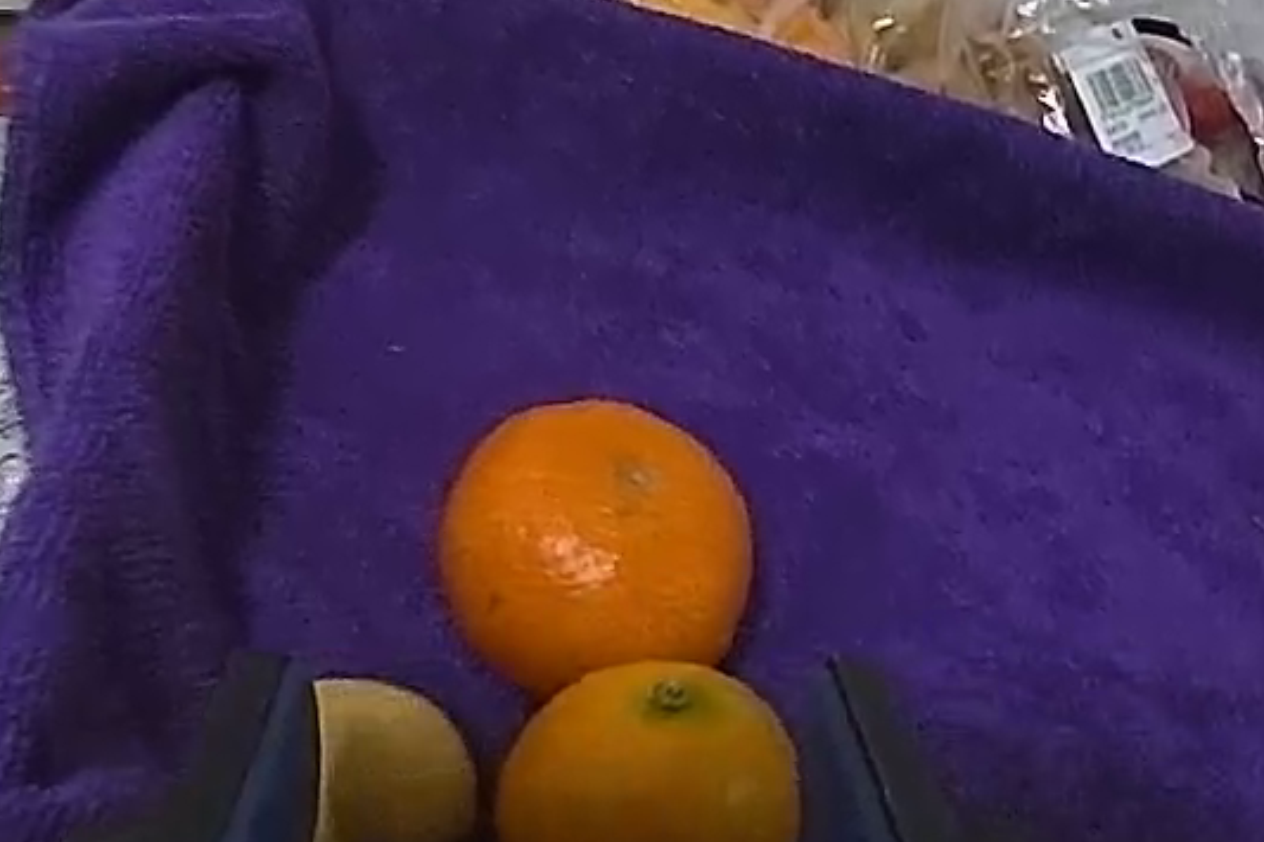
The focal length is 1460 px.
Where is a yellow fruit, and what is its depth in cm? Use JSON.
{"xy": [390, 755], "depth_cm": 14.8}
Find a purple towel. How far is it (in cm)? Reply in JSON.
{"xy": [1194, 511], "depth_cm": 25.9}
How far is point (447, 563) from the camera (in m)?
0.180
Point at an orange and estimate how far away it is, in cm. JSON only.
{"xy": [586, 532], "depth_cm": 17.3}
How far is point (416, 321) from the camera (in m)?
0.236
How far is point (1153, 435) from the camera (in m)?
0.275
